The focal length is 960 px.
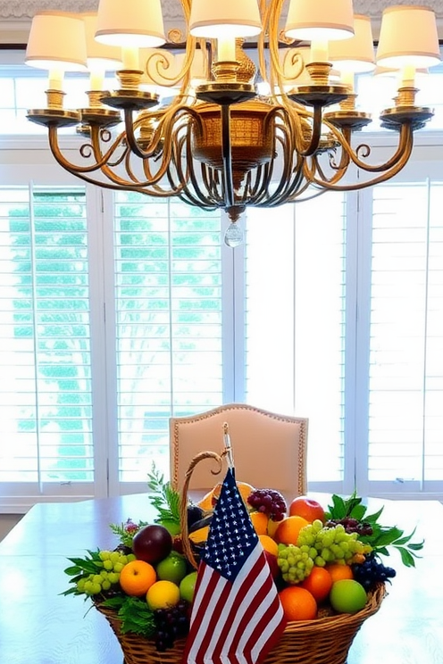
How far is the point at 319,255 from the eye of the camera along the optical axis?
417 cm

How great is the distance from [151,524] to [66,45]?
1030 millimetres

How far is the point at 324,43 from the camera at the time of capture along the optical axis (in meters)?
1.94

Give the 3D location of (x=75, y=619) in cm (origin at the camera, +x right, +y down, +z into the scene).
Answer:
(-31, 61, 201)

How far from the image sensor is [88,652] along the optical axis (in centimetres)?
183

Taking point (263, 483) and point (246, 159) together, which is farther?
point (263, 483)

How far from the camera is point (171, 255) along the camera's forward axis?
4.18 meters

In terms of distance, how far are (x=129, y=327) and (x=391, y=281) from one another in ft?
3.81

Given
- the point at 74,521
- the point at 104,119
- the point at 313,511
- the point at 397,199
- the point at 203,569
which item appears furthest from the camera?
the point at 397,199

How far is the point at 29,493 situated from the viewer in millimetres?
4249

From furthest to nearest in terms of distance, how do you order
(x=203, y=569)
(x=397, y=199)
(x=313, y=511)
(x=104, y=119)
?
1. (x=397, y=199)
2. (x=104, y=119)
3. (x=313, y=511)
4. (x=203, y=569)

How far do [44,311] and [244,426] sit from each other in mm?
1343

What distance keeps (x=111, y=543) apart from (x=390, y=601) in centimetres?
78

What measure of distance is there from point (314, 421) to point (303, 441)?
988 millimetres

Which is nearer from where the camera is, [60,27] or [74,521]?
[60,27]

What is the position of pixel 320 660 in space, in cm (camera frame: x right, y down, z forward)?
(17, 57, 162)

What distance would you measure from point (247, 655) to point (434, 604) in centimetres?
74

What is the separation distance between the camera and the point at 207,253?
4.17 m

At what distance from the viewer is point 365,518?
183 centimetres

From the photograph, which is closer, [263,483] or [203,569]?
[203,569]

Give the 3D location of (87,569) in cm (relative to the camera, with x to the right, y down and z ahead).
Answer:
(-23, 41, 163)

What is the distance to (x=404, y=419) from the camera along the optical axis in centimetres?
421

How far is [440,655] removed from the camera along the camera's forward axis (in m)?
1.80
